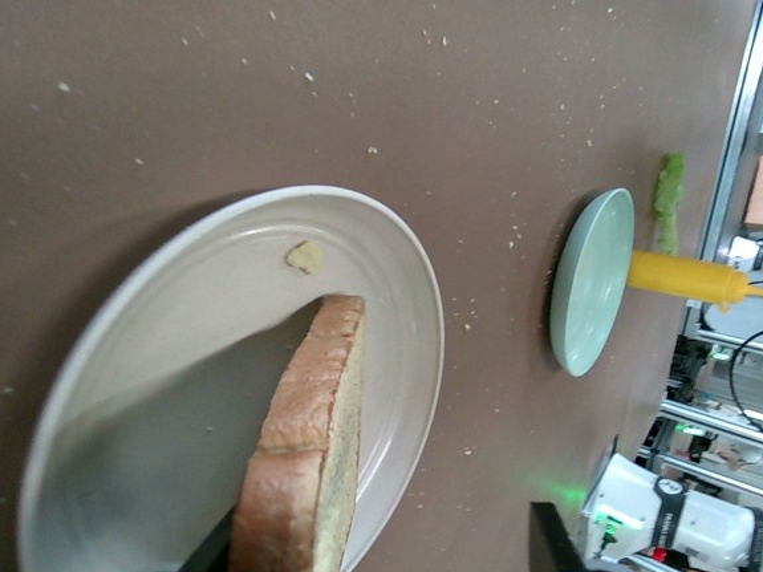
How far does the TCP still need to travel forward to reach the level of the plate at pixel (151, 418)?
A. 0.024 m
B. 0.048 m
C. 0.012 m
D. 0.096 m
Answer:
C. 0.012 m
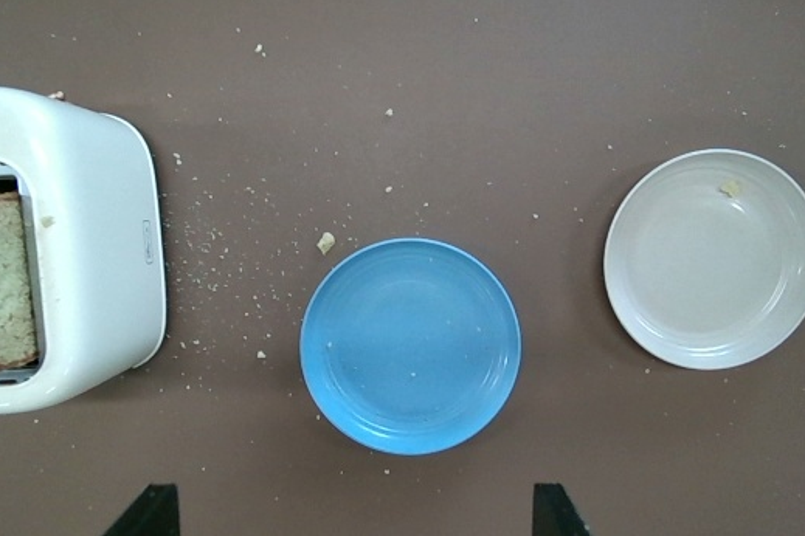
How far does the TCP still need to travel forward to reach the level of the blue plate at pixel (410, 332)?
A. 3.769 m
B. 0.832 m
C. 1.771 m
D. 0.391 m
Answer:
D. 0.391 m
